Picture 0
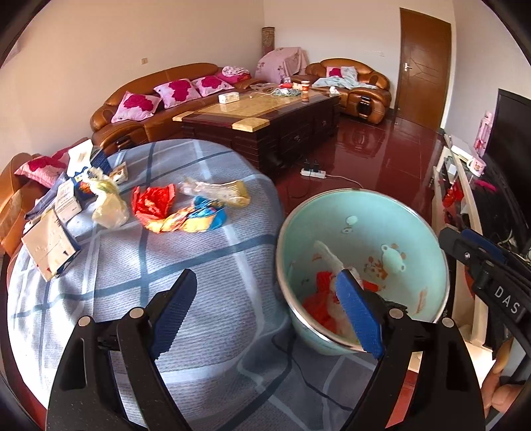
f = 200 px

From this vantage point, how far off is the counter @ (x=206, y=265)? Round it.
18 centimeters
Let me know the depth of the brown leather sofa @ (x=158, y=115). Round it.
167 centimeters
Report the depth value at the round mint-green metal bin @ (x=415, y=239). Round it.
24 centimeters
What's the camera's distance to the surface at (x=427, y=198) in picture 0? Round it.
116 centimeters
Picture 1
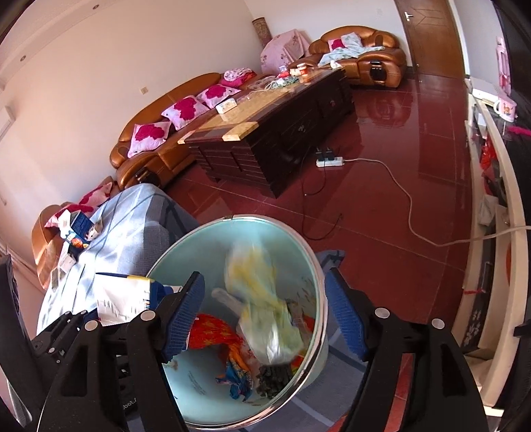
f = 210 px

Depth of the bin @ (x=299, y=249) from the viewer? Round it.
17 centimeters
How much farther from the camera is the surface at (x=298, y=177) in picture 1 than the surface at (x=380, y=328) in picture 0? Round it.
118 centimeters
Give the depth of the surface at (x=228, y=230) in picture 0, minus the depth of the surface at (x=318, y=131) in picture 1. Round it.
-111 centimeters
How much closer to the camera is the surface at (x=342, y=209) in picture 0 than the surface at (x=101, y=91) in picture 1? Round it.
147 centimeters
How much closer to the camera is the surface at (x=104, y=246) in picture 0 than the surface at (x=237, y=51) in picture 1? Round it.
264 centimeters
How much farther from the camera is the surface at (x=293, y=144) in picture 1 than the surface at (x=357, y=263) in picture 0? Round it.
83 centimeters
